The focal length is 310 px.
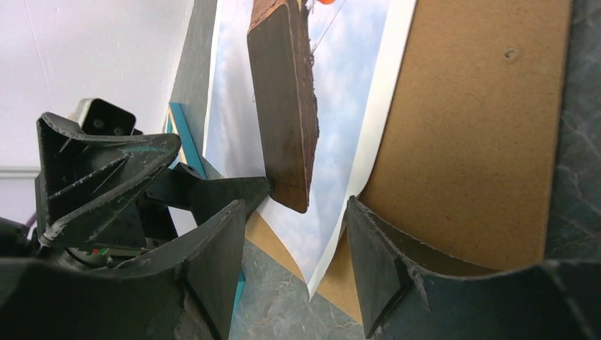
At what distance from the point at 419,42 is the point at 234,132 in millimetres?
215

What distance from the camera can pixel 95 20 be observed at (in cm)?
53.4

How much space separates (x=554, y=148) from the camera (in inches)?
3.46

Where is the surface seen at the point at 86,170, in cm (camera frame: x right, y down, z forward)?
(-13.3, -0.1, 18.9)

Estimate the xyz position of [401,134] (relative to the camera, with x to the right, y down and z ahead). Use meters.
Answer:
(0.045, -0.016, 0.135)

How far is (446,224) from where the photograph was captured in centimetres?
11.6

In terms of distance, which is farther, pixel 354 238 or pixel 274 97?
pixel 274 97

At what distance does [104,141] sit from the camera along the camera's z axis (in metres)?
0.182

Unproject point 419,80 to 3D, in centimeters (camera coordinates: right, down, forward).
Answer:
(5.0, -3.8, 12.7)

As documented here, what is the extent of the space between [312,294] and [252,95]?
0.173 metres

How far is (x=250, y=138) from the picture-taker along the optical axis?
275 millimetres

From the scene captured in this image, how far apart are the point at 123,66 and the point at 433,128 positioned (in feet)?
2.274

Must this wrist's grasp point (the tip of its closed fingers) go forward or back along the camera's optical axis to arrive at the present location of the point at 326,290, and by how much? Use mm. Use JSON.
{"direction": "forward", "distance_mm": 30}

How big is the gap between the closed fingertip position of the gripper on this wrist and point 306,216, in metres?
0.048

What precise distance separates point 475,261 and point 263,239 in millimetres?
173

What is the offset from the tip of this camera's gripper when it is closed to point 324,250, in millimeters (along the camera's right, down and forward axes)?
(16, 28, 22)

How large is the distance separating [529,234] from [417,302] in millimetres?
56

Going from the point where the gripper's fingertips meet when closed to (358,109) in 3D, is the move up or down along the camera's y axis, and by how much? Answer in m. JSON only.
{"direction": "up", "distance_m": 0.048}

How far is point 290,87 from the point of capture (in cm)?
21.6

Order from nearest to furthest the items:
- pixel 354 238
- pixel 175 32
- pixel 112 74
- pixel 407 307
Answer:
1. pixel 407 307
2. pixel 354 238
3. pixel 175 32
4. pixel 112 74

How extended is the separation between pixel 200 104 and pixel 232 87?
6.49 inches

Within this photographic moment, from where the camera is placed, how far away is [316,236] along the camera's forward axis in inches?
7.28

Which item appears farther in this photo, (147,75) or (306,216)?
(147,75)

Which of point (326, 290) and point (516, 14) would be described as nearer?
point (516, 14)

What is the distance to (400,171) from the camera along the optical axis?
0.135 m

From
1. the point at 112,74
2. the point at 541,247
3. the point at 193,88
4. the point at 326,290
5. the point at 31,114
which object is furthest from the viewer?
the point at 31,114

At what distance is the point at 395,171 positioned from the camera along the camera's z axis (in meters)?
0.138
